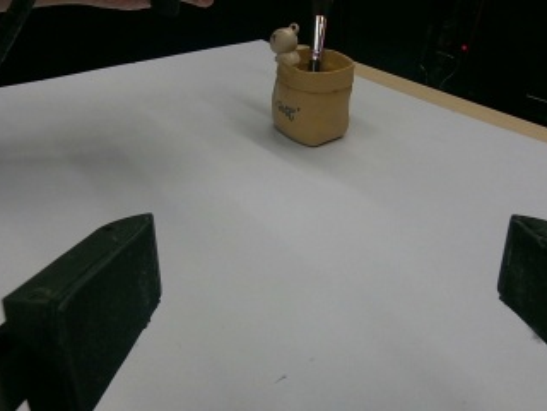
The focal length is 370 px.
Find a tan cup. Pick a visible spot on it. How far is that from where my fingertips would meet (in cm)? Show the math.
Where the fingertips would meet: pixel (326, 226), depth ≈ 11.2 cm
Tan cup: pixel (311, 95), depth ≈ 34.4 cm
Forward = object depth − fingertip depth = 34.4 − 11.2 = 23.2 cm
Right of the fingertips ≈ 0.5 cm
Down from the fingertips ≈ -10.8 cm
Distance = √(forward² + right² + down²) = √(23.2² + 0.5² + (-10.8)²) = 25.6 cm
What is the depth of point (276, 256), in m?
0.255
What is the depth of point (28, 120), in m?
0.410
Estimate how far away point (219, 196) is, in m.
0.307
